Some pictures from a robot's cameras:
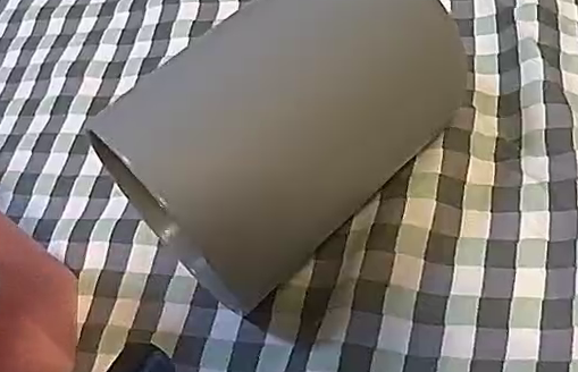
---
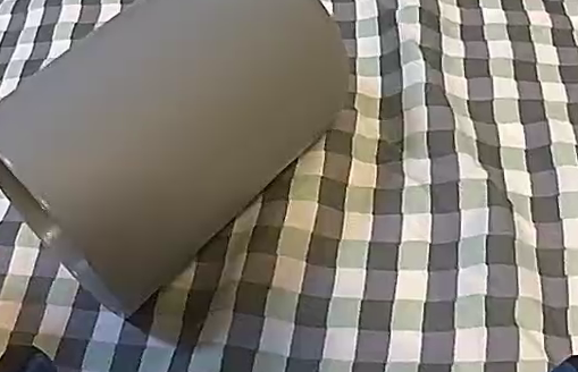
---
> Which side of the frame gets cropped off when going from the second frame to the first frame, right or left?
right
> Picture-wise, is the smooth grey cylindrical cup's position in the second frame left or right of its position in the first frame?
left
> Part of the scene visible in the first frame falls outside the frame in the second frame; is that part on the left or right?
left
